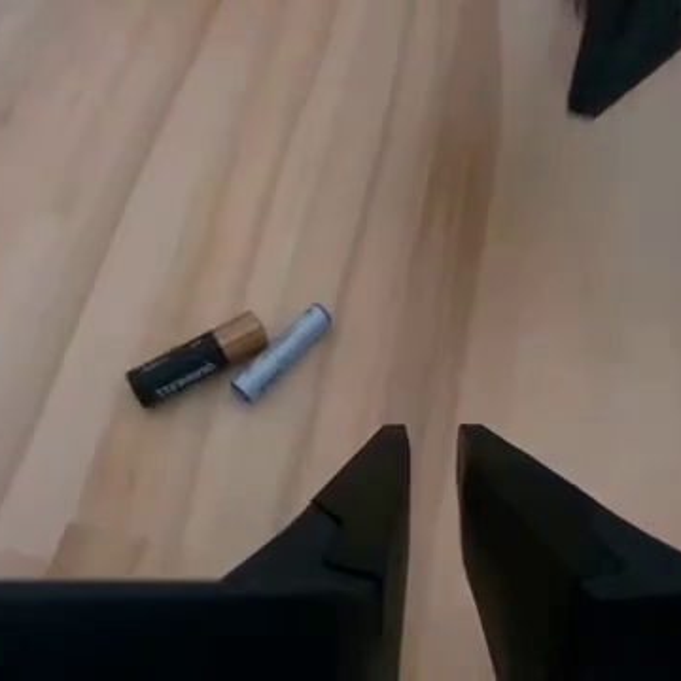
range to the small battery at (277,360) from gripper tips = 11.3 cm
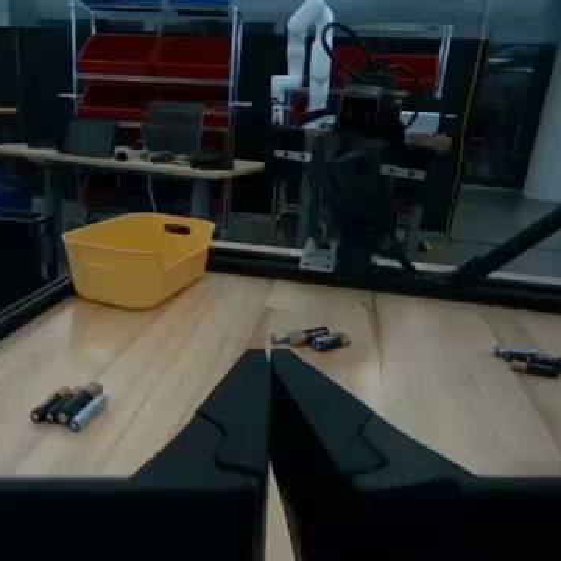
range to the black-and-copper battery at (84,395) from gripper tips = 33.6 cm
